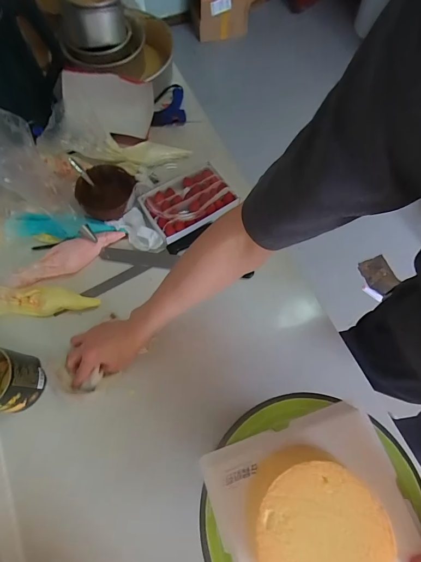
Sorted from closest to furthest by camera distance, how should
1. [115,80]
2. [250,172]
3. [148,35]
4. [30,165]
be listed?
[30,165] → [115,80] → [148,35] → [250,172]

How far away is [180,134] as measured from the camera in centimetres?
85.7

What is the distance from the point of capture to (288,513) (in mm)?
330

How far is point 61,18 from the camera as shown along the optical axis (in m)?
0.707

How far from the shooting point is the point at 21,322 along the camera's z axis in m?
0.624

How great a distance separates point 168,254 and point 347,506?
1.638 feet

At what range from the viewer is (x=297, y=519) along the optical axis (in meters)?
0.328

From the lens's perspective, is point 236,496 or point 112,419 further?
point 112,419

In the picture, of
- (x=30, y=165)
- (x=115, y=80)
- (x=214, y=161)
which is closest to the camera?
(x=30, y=165)

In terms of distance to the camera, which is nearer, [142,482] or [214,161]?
[142,482]

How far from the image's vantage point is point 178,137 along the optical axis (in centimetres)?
86.8

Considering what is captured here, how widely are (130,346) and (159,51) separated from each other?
83.0 cm

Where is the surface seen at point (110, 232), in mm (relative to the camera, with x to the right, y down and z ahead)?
(-209, -101, 659)

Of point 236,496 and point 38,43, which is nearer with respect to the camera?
point 236,496

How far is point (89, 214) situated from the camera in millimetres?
646

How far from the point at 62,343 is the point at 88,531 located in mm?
343

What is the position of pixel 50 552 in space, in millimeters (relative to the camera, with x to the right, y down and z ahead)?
(-268, 454, 526)

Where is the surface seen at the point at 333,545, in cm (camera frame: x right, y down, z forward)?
(12.5, 27.0, 32.1)

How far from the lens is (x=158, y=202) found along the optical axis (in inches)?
26.64

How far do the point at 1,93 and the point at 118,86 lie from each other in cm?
26.4

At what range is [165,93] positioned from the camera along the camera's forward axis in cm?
82.0

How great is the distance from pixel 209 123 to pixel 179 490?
2.907ft

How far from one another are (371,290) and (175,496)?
130.0 centimetres
